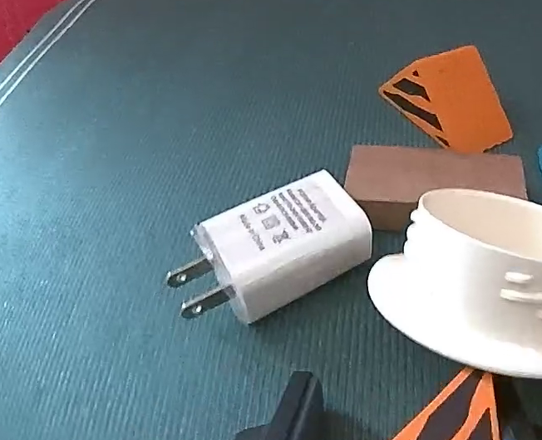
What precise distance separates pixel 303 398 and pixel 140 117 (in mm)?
176

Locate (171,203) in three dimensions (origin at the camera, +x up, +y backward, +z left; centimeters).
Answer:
(0.6, -19.2, 3.8)

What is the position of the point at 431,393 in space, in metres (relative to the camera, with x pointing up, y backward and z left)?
(-0.045, -0.122, -0.040)

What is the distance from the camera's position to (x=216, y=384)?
13.7 cm

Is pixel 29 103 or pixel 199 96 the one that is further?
pixel 29 103

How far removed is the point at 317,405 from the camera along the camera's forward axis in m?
0.112

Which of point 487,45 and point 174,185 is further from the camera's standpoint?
point 487,45

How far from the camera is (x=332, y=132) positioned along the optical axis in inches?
8.17

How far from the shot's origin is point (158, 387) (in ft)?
0.456

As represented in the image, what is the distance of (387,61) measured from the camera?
24.3cm

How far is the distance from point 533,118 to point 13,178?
0.242 meters

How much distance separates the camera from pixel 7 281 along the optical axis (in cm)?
18.1

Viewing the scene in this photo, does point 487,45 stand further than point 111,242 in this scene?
Yes

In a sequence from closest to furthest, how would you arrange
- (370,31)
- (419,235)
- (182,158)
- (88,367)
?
1. (419,235)
2. (88,367)
3. (182,158)
4. (370,31)

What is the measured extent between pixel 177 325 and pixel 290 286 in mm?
39

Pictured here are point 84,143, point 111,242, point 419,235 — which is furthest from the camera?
point 84,143

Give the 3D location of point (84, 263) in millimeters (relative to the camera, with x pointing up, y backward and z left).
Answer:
(-15, -179, 69)

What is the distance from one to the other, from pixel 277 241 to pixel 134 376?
5.8 centimetres

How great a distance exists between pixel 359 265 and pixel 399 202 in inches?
0.90

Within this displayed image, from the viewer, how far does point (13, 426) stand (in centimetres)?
13.7

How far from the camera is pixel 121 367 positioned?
0.146m

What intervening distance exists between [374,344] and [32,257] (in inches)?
5.32

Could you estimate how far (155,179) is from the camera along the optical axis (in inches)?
8.07
